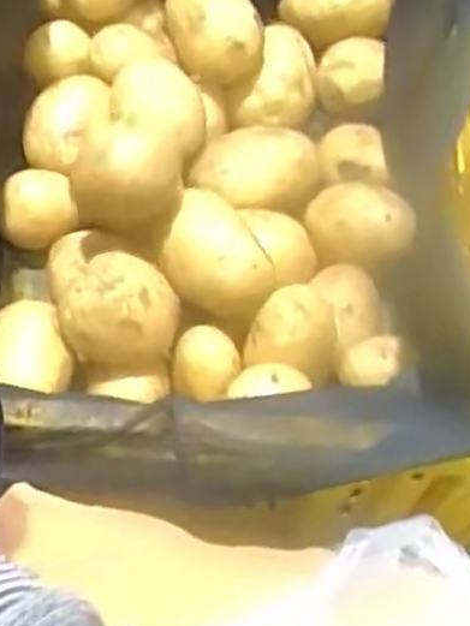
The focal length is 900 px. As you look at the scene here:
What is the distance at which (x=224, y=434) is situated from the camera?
484mm

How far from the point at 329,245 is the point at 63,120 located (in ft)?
0.83

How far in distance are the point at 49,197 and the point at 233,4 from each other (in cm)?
23.2

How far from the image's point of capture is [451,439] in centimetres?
49.1

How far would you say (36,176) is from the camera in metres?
0.77

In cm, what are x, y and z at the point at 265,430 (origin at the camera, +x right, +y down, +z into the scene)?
(1.6, 6.4, 48.7)

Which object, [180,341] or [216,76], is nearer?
[180,341]

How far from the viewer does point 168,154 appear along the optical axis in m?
0.64

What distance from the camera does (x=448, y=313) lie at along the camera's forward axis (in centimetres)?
61.6

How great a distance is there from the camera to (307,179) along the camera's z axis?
80.6 cm

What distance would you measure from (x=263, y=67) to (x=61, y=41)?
0.19m

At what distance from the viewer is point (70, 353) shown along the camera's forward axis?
692 mm

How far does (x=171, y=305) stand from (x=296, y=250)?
130 mm

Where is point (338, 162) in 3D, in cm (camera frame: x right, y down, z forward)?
(8.9, -13.0, 81.3)

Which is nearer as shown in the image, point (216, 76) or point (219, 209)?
point (219, 209)

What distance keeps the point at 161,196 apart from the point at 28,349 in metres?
0.17

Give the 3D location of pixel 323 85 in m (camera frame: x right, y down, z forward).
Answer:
(0.080, -0.207, 0.859)

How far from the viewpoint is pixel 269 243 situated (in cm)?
74.3

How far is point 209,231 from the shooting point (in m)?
0.67

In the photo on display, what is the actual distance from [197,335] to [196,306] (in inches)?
0.97
